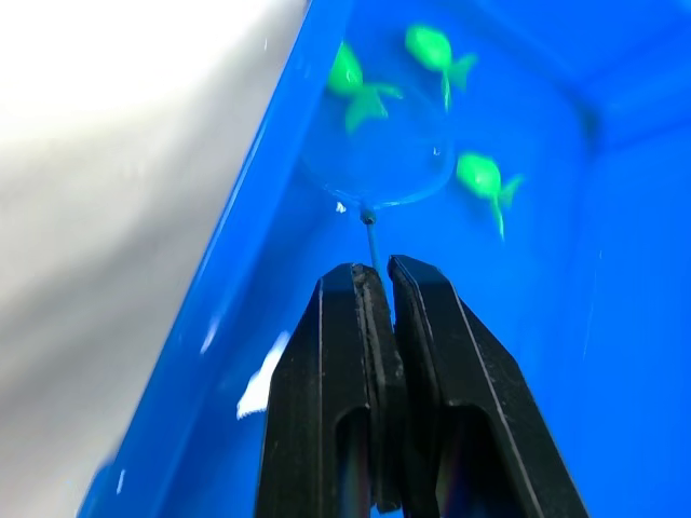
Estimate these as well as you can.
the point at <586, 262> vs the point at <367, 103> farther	the point at <586, 262>
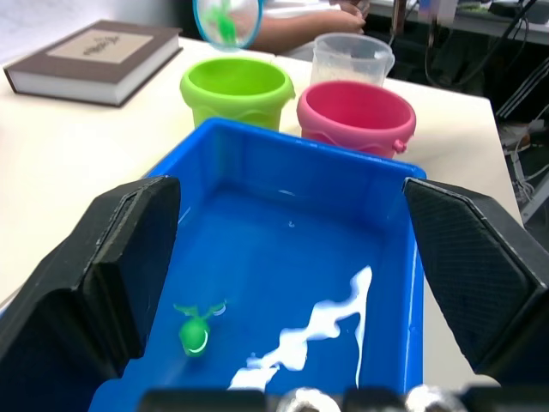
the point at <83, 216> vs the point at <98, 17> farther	the point at <98, 17>
